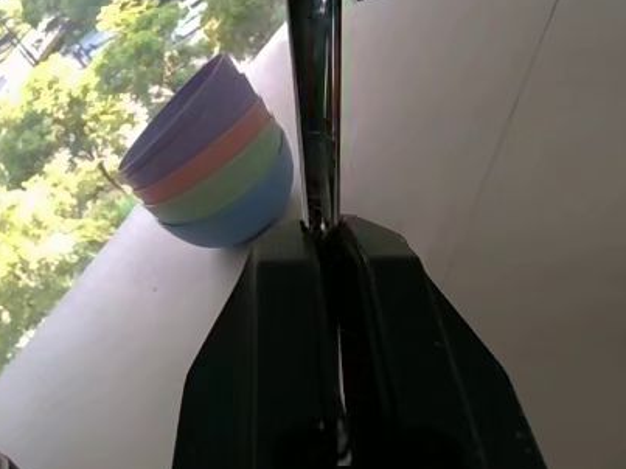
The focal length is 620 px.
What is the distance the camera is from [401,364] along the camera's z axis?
0.210 ft

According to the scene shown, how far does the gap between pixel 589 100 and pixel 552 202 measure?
84mm

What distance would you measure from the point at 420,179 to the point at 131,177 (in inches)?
8.01

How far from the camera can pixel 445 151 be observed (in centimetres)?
40.4

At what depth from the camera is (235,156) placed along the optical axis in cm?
42.0

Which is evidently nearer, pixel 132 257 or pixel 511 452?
pixel 511 452

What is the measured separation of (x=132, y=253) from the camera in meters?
0.550

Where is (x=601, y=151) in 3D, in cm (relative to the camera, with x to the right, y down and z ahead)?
(15.8, -4.6, 34.6)

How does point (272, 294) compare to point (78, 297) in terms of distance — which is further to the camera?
point (78, 297)

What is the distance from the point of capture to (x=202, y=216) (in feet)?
1.433

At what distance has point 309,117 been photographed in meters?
0.085

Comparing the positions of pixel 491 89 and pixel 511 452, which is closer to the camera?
pixel 511 452

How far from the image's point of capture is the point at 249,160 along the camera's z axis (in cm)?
42.6

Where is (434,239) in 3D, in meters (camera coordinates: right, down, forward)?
(0.069, 0.002, 0.356)

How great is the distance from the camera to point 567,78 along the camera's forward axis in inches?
15.64

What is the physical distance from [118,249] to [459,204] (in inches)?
13.40

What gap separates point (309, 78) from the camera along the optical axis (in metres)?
0.085

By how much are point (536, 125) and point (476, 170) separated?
0.047 m

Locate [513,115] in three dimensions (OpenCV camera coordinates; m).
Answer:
(0.127, -0.076, 0.396)

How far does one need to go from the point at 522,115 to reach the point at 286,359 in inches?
14.40
